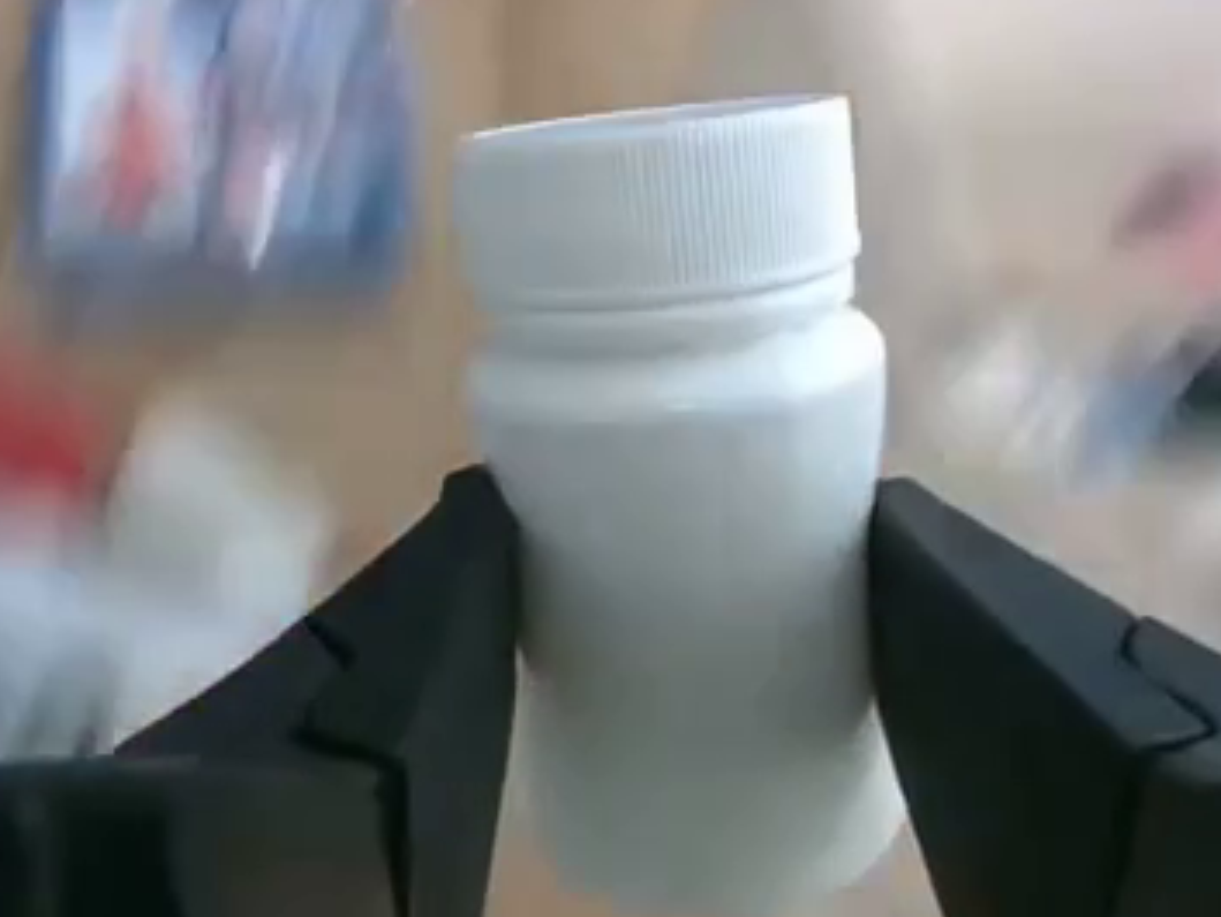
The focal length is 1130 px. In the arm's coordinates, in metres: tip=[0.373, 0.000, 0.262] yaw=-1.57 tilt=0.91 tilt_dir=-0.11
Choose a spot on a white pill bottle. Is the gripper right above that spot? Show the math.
White pill bottle: pixel (669, 479)
Spot straight below the gripper: (715, 545)
Gap right in the image ≈ -0.008 m
Gap up in the image ≈ -0.002 m
Image right, in the arm's axes = (cos(yaw), sin(yaw)) = (cos(-1.57), sin(-1.57)) = (0.001, -1.000)
Image up, in the arm's axes = (-sin(yaw), cos(yaw)) = (1.000, 0.001)
Move = gap right × image right + gap up × image up = -0.008 × (0.001, -1.000) + (-0.002) × (1.000, 0.001) = (-0.002, 0.008) m
New position = tip + move = (0.373, 0.000) + (-0.002, 0.008) = (0.371, 0.008) m
Distance to move = √((-0.002)² + 0.008²) = 0.008 m
Lined up (within 0.02 m)? 0.008 < 0.02, so yes
